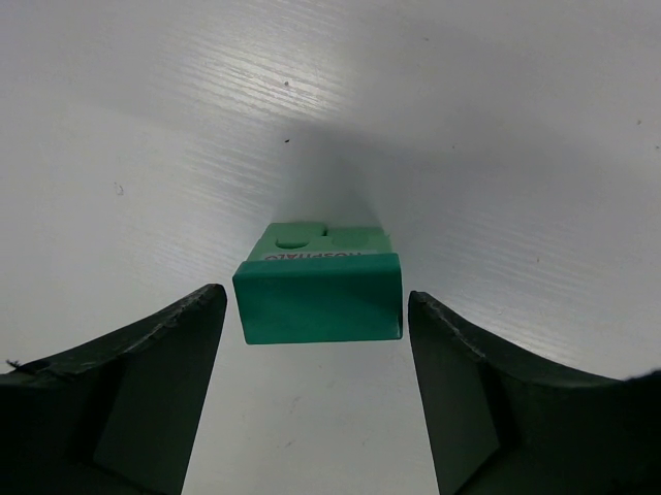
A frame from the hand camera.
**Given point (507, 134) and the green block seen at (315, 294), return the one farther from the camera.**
point (507, 134)

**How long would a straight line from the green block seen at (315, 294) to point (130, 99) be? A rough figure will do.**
14 centimetres

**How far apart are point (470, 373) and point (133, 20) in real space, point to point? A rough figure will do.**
20 centimetres

